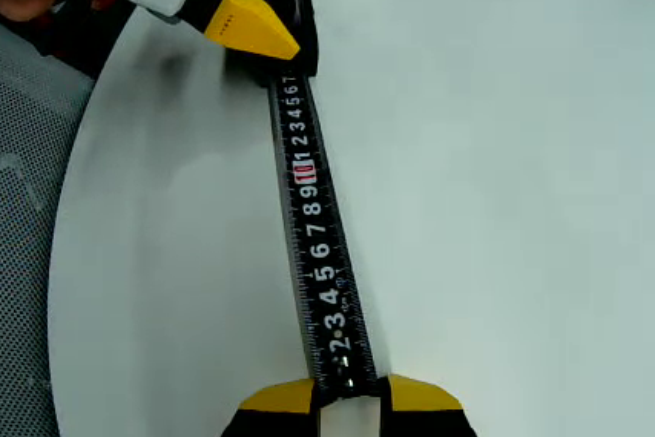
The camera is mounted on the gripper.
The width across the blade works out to 0.8in.
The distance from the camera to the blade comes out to 4.8in.
